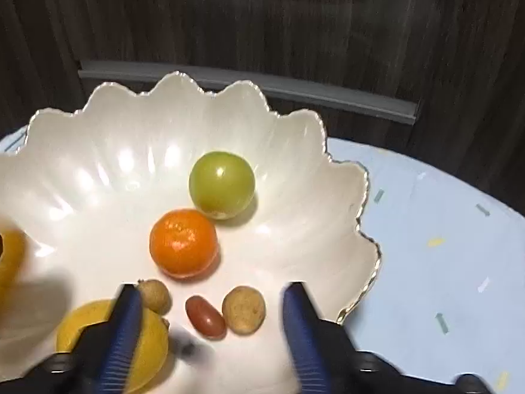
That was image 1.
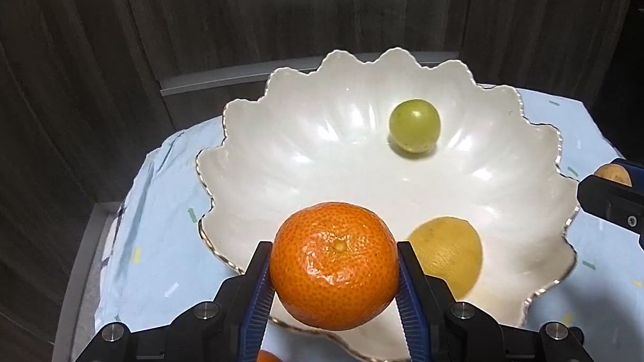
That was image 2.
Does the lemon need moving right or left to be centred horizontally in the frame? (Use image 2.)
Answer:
left
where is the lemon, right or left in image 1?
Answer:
left
